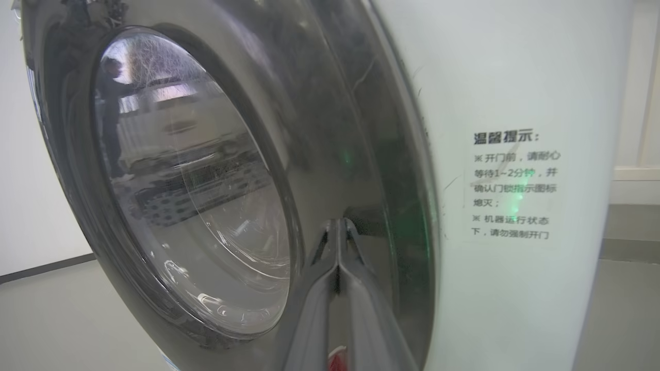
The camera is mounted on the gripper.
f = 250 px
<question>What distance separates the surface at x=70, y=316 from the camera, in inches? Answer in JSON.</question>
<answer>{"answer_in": 37.2}</answer>
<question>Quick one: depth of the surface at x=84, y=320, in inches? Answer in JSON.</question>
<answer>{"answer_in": 35.9}</answer>
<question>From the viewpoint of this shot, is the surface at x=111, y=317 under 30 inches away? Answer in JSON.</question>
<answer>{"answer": false}</answer>
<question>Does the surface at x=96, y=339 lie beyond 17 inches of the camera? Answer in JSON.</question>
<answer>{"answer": true}</answer>
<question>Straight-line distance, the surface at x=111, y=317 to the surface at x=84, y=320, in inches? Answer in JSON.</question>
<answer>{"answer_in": 4.4}</answer>
